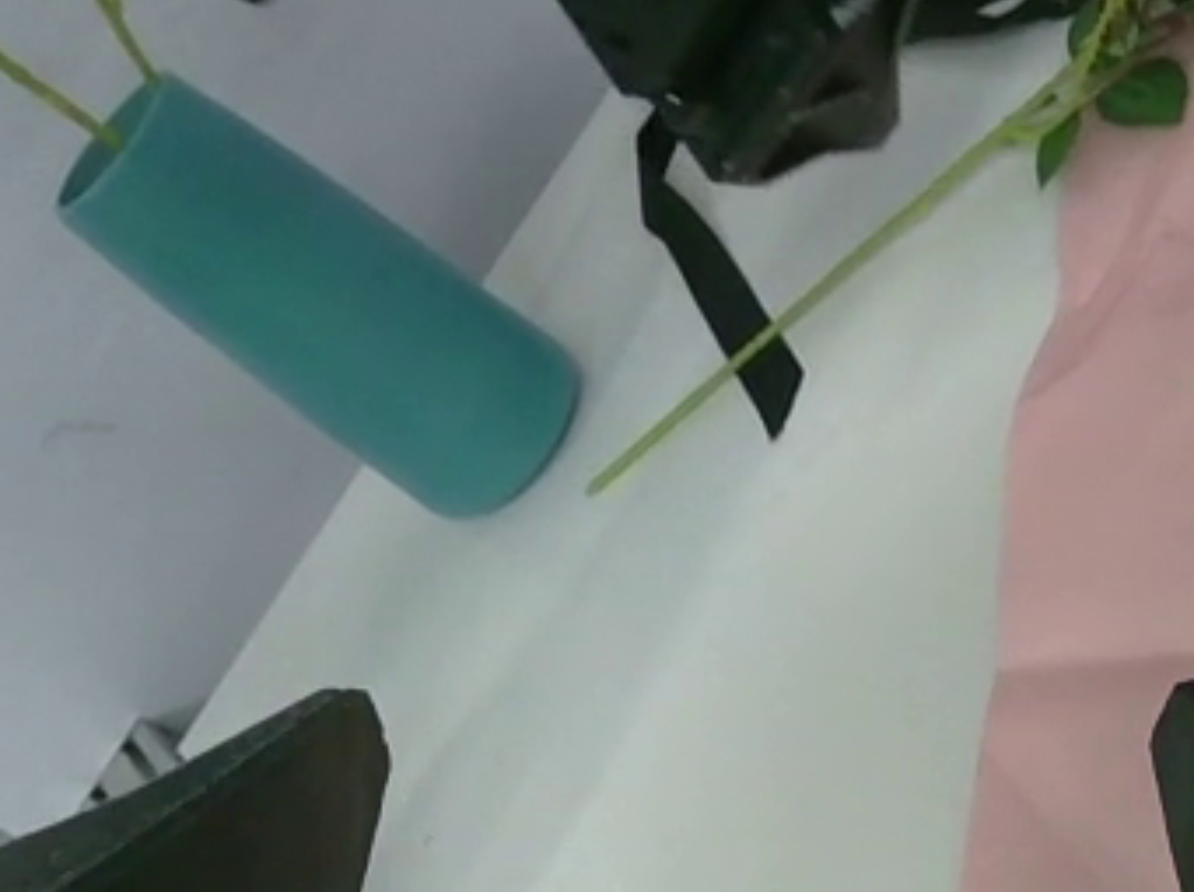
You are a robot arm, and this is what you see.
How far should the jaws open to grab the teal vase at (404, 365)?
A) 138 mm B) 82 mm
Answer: B
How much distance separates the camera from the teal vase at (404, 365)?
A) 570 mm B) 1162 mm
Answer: A
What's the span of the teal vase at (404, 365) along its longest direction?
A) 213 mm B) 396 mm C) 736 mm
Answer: A
